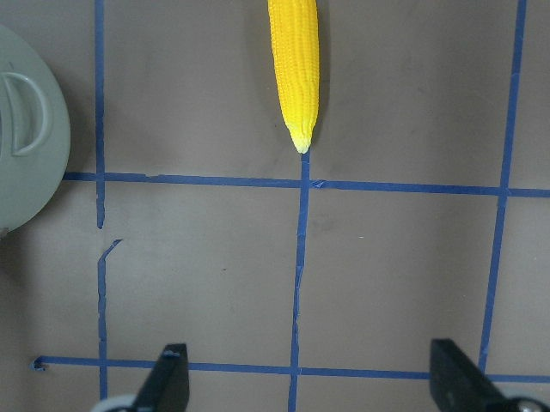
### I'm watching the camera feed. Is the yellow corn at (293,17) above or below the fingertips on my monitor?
Above

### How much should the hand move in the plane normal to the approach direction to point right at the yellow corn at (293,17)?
Right: 0.003 m, up: 0.225 m

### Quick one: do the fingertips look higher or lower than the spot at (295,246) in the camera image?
Lower

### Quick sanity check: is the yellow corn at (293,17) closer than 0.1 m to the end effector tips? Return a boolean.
False

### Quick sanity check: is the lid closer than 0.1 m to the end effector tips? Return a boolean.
False

